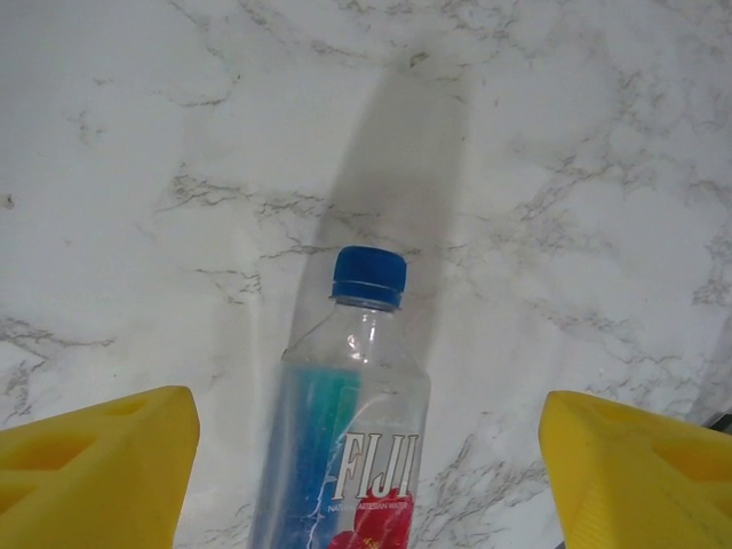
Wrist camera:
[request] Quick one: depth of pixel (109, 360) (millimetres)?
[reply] Approximately 170 millimetres
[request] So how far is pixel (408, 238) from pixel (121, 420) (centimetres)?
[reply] Approximately 18.0 centimetres
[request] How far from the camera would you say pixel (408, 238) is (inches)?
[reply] Approximately 9.4 inches
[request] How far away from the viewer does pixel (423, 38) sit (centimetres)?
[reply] Approximately 24.7 centimetres
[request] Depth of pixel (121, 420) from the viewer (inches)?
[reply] Approximately 3.0 inches
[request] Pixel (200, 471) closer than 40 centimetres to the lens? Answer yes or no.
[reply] Yes
